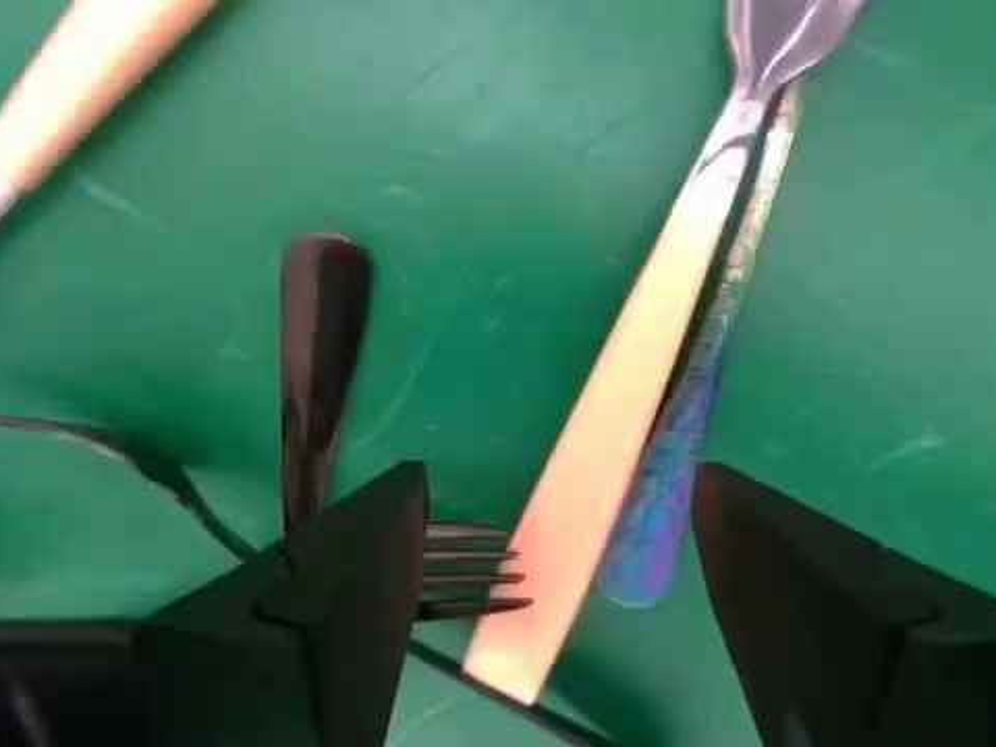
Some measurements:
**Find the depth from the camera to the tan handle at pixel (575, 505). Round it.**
Looks like 6 inches.

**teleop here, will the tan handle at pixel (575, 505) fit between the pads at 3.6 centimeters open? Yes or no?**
Yes.

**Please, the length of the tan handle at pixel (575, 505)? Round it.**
Looks like 5 inches.

